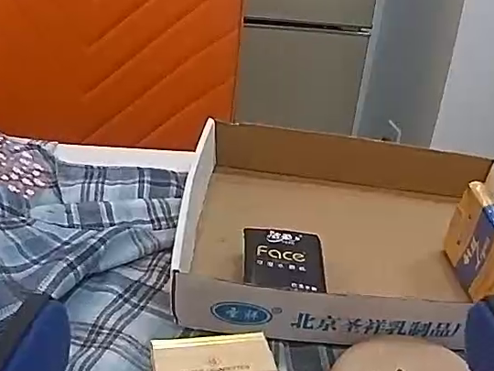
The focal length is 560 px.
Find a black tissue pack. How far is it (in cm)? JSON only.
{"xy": [284, 259], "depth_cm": 32.3}
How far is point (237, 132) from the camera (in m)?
0.439
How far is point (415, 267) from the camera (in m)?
0.368
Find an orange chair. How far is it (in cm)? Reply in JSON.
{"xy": [104, 33], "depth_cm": 63.4}
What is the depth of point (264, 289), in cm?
27.6
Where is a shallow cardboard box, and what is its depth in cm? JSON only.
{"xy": [360, 326], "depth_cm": 28.8}
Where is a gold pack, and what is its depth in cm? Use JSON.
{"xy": [493, 253], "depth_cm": 32.7}
